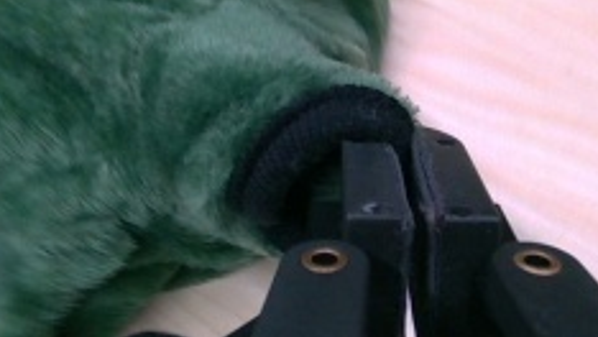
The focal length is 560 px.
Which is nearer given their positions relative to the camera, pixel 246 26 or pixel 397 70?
pixel 246 26

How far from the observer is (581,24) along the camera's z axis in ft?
0.794

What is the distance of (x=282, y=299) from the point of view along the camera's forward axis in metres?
0.063

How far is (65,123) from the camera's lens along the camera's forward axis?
5.84 inches

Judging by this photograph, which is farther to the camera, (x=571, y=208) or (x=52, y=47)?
(x=571, y=208)

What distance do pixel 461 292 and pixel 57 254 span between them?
118 millimetres

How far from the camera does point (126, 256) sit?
0.550ft

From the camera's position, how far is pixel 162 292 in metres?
0.196

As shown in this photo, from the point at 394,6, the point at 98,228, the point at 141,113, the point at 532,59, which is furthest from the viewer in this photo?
the point at 394,6

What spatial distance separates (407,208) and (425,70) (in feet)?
0.566

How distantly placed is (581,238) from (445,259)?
0.141 meters

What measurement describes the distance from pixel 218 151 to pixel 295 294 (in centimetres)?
5.4

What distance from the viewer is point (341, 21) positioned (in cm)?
20.3

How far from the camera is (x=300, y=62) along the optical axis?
0.383 feet

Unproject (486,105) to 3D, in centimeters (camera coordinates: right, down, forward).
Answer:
(7.8, -2.6, 22.4)

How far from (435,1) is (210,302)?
17.1cm

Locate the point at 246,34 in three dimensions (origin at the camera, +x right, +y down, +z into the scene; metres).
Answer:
(-0.013, -0.033, 0.136)

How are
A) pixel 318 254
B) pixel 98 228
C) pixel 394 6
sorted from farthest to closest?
1. pixel 394 6
2. pixel 98 228
3. pixel 318 254

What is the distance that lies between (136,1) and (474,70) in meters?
0.146

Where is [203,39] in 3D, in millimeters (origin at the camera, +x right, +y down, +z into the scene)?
(-22, -30, 130)

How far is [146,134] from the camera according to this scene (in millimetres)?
132

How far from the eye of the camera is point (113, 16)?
14.2 centimetres

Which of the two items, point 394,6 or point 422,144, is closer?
point 422,144
